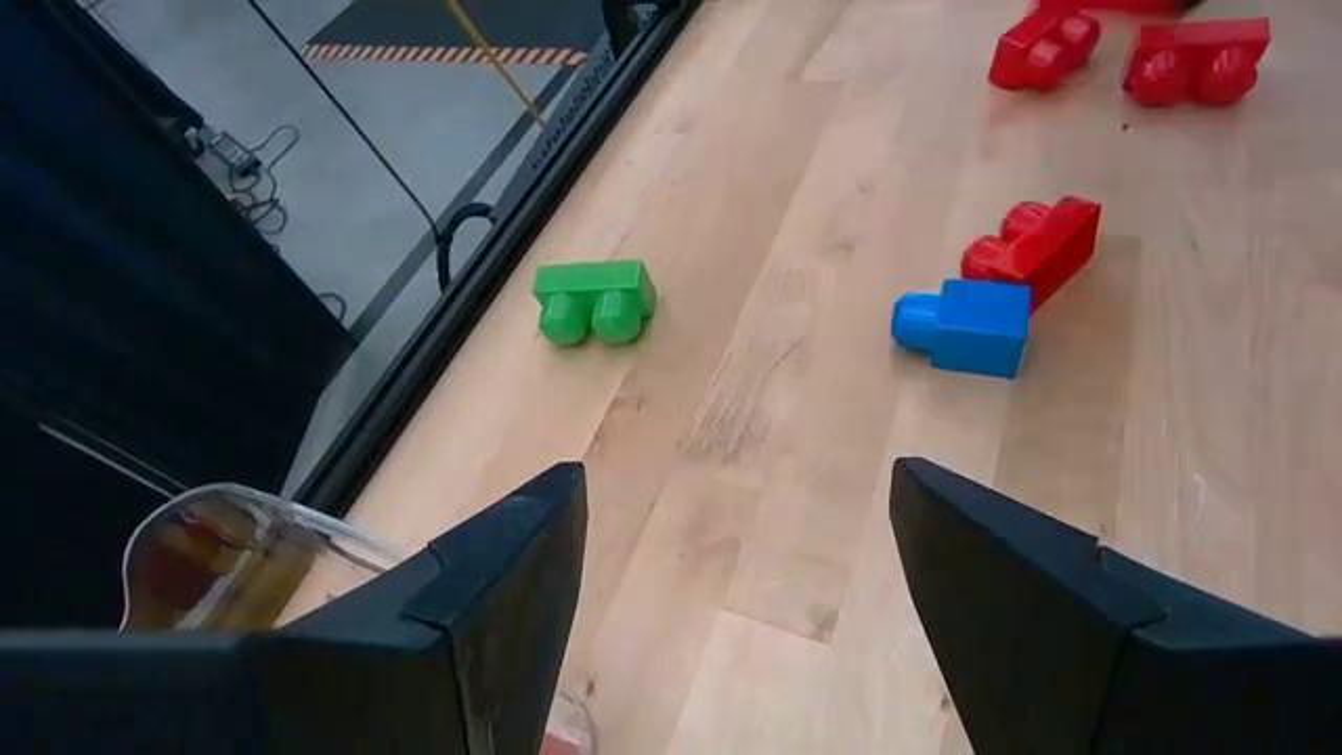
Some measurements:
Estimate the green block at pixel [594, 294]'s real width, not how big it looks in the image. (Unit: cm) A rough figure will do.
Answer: I'd put it at 4 cm.
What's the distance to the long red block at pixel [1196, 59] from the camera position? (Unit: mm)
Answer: Its depth is about 388 mm.
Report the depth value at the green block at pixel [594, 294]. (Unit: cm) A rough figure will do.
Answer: About 38 cm from the camera.
